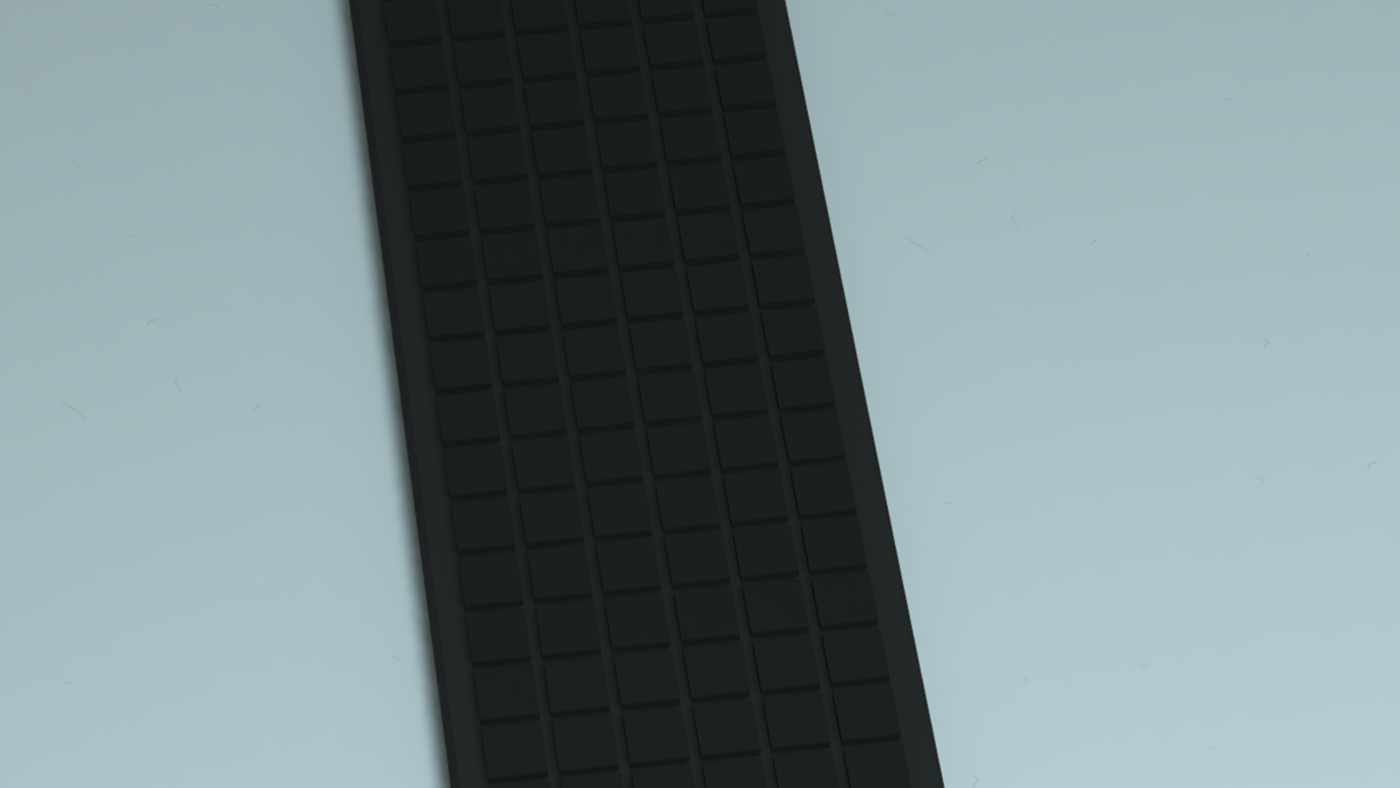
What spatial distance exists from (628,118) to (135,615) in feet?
0.71

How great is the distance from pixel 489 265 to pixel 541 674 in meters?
0.14

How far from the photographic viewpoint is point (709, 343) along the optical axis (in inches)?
56.02

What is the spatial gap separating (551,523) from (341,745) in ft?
0.28

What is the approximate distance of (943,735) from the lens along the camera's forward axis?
4.465 ft

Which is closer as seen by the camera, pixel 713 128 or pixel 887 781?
pixel 887 781

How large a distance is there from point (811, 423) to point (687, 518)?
4.8 cm

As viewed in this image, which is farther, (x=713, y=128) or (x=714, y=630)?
(x=713, y=128)

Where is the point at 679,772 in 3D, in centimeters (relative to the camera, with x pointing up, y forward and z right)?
(-10.1, 133.2, -0.5)

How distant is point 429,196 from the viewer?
1456 millimetres

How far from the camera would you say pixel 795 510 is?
54.73 inches

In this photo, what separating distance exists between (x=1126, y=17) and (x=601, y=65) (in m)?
0.16

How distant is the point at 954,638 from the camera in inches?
54.37

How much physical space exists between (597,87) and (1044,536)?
199 millimetres

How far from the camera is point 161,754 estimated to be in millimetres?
1354

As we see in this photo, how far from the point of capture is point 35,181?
4.854 feet

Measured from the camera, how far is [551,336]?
142.4 cm

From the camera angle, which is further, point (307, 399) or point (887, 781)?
point (307, 399)

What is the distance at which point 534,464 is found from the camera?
1.40 m

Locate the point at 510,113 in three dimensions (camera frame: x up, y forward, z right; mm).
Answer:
(83, 1476, -56)

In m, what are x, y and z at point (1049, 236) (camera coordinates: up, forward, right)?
(0.046, 1.471, 0.103)
